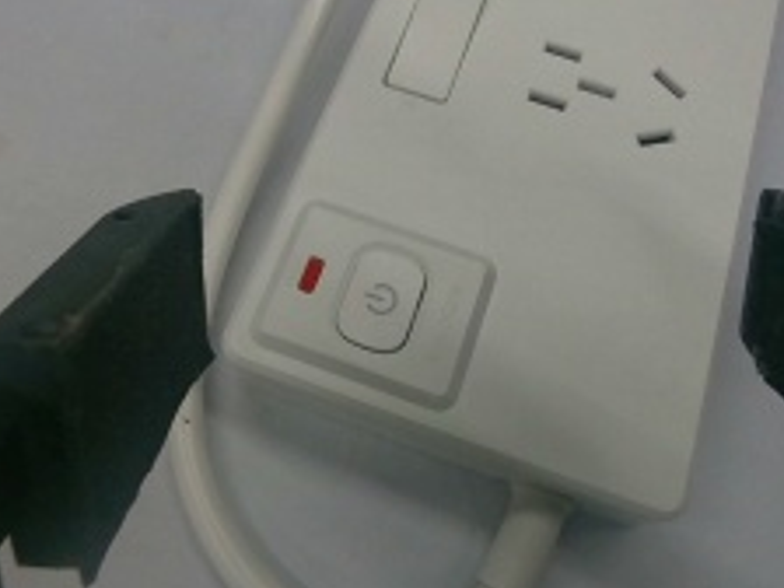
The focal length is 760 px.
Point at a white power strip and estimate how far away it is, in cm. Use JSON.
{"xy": [481, 288], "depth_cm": 14.0}
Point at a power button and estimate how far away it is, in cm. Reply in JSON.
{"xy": [386, 281], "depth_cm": 13.9}
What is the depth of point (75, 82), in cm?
18.3
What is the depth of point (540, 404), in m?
0.133
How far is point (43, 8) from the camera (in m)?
0.191
